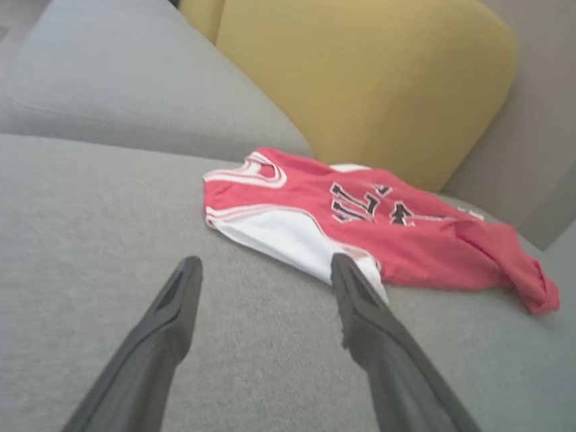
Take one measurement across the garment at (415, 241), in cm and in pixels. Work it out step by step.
Physical size ≈ 36.5 cm
Opposite edges: (205, 185), (549, 278)
Apparent size = sqrt((549 - 205)^2 + (278 - 185)^2) = 356 px
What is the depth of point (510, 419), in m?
0.217
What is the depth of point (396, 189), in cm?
40.6
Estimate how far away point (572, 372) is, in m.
0.286
